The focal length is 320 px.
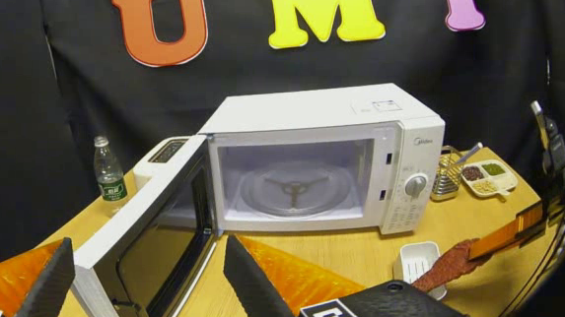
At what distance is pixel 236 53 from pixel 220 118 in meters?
0.370

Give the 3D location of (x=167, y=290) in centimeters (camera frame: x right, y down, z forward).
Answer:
(-13.3, 20.9, 37.5)

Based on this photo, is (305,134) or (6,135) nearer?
(305,134)

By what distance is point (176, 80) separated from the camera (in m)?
0.834

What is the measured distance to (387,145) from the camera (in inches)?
19.22

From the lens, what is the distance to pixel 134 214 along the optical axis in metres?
0.291

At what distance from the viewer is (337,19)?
2.654ft

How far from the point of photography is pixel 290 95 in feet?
2.219

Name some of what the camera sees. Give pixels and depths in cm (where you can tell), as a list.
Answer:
- white microwave oven (324, 158): 74.0 cm
- dish (418, 258)
- white appliance (168, 152)
- green bottle (109, 173): 57.1 cm

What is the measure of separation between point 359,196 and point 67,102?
881mm

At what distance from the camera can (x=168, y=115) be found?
0.869m

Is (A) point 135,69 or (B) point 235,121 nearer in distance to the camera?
(B) point 235,121

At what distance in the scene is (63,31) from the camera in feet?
2.288

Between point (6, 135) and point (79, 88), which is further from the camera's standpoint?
point (79, 88)

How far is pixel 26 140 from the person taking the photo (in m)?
0.696

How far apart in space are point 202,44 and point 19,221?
2.785 feet

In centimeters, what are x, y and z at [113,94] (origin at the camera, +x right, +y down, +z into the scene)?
(-49.7, -21.5, 81.9)

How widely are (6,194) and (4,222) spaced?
11.2 cm
